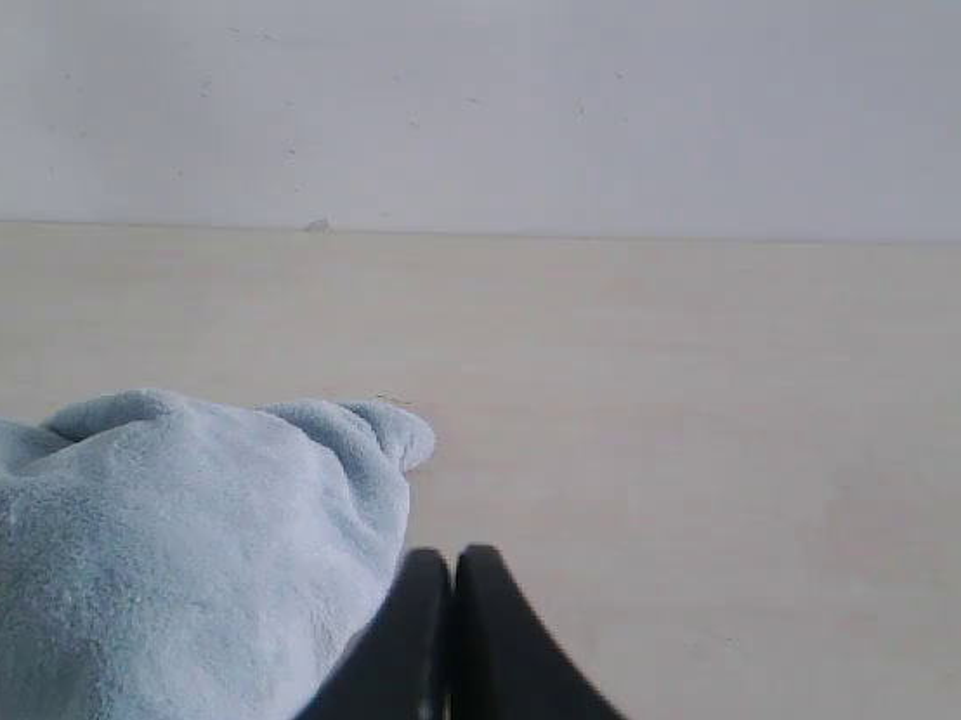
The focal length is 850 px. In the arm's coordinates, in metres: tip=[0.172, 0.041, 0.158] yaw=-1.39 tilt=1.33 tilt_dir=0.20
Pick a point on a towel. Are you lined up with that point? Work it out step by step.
Towel: pixel (115, 573)
Going straight down, the gripper lands: below the image
Error right in the image ≈ -0.106 m
Error up in the image ≈ 0.098 m
Image right, in the arm's axes = (cos(yaw), sin(yaw)) = (cos(-1.39), sin(-1.39)) = (0.180, -0.984)
Image up, in the arm's axes = (-sin(yaw), cos(yaw)) = (0.984, 0.180)
Move = error right × image right + error up × image up = -0.106 × (0.180, -0.984) + 0.098 × (0.984, 0.180) = (0.077, 0.122) m
New position = tip + move = (0.172, 0.041) + (0.077, 0.122) = (0.249, 0.163) m
Length of the move = √(0.077² + 0.122²) = 0.144 m
Lined up (within 0.02 m)? 0.144 ≥ 0.02, so no
